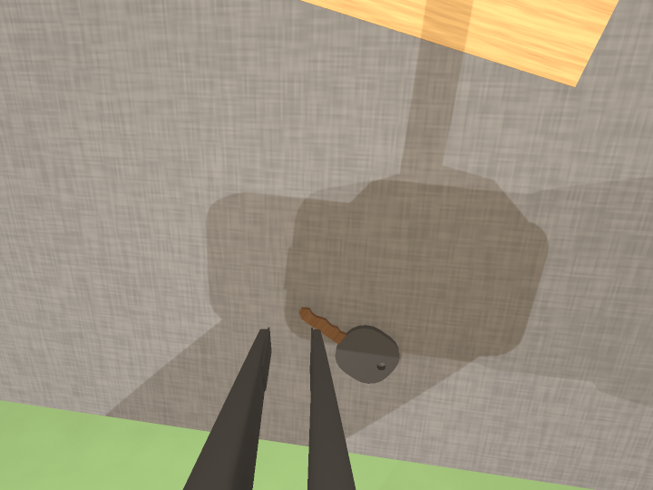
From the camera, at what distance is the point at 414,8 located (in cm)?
12.2

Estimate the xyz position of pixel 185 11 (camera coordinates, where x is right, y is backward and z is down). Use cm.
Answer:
(-5.1, -13.3, -8.4)

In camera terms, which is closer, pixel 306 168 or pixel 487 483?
pixel 306 168

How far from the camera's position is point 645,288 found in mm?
140

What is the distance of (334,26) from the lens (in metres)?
0.13

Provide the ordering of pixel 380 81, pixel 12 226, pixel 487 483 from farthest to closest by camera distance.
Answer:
pixel 487 483 → pixel 12 226 → pixel 380 81

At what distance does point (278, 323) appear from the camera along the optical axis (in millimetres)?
168

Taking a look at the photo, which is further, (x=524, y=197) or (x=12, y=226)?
(x=12, y=226)

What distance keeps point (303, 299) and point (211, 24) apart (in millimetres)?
112

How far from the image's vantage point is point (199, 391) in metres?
0.19

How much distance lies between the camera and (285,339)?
170mm

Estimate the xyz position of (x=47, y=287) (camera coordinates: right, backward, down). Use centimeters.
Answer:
(-13.7, -18.1, 2.1)

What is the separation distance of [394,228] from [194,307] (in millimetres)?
99

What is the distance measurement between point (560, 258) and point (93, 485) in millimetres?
468

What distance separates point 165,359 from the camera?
0.18 m

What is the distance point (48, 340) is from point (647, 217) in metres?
0.27

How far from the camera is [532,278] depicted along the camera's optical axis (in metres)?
0.14
